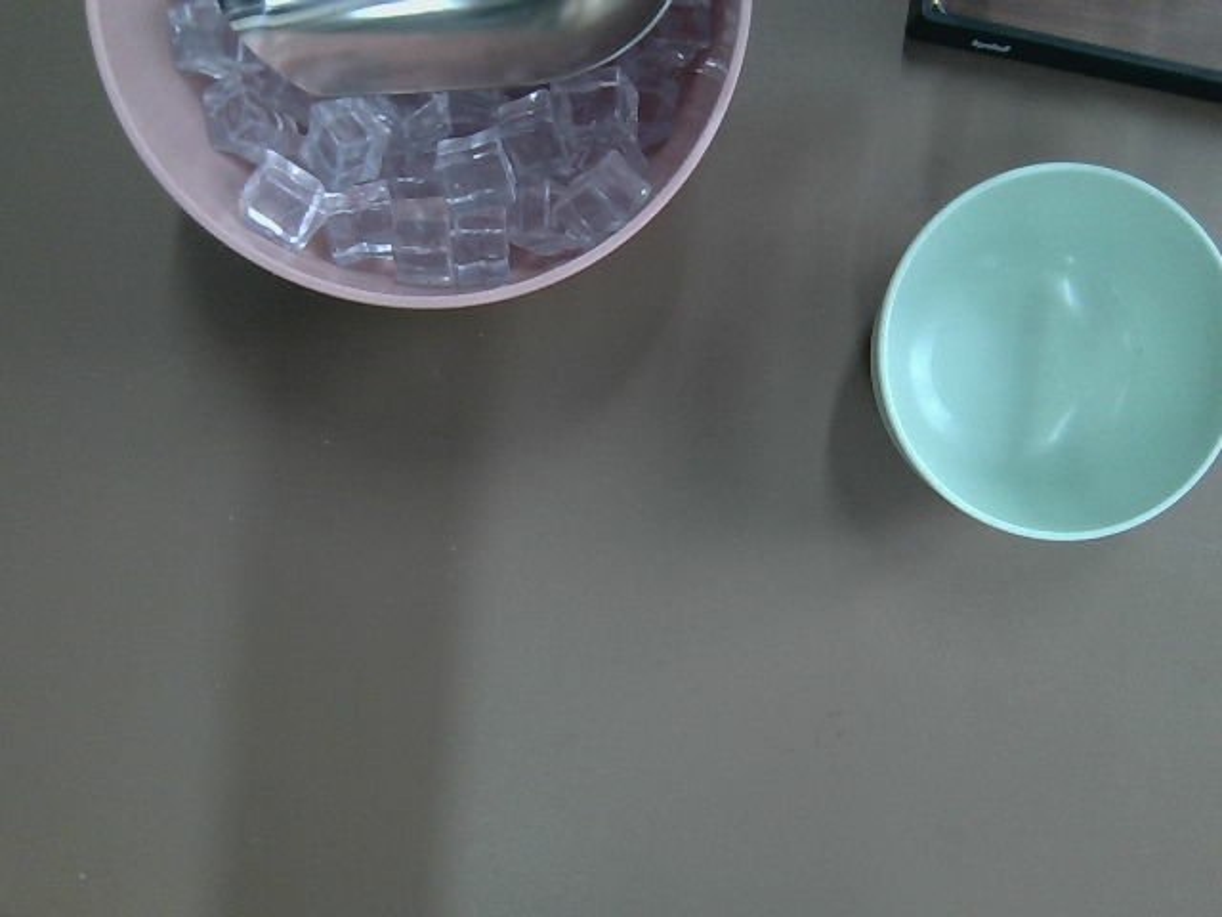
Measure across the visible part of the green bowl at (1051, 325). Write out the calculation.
Real size ≈ 13.4 cm
Opposite edges: (1047, 165), (1047, 537)
Apparent size = 537 − 165 = 372 px
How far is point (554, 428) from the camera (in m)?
0.36
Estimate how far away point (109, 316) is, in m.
0.35
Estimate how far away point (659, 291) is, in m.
0.37
